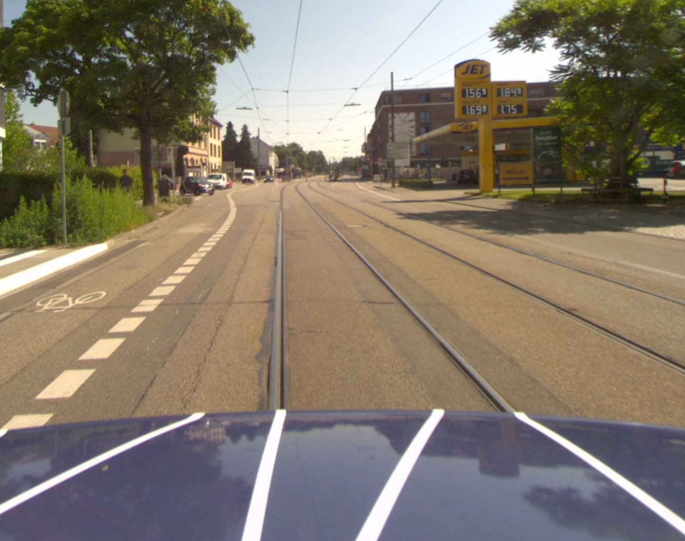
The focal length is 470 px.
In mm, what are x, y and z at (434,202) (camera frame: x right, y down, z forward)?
(4633, -3612, 24857)

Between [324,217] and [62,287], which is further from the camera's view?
[324,217]

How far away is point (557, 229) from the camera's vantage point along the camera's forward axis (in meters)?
13.6

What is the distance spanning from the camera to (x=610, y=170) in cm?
1952

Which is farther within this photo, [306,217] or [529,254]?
[306,217]

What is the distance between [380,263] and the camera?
28.4 ft

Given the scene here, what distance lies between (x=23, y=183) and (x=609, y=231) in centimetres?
1805

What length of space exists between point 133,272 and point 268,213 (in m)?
11.0

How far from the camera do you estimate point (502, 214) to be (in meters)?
18.1

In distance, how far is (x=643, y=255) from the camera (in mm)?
9627

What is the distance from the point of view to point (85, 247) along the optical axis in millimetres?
9674

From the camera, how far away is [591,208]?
18.9 m

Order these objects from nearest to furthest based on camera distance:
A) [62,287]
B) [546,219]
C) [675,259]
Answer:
[62,287]
[675,259]
[546,219]

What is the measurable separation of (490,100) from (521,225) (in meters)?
15.8

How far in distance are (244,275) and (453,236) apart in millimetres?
6323

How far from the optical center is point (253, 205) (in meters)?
23.8

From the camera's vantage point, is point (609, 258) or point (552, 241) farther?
point (552, 241)

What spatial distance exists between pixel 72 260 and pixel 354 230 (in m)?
7.26

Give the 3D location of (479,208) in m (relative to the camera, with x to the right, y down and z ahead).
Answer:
(5.71, -2.77, 20.84)

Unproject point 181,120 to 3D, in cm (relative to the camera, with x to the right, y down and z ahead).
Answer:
(-806, -728, 2134)

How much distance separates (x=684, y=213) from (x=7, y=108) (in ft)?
123

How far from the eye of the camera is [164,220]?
52.4 ft

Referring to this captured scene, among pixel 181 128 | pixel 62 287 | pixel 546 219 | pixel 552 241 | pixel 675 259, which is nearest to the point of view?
pixel 62 287
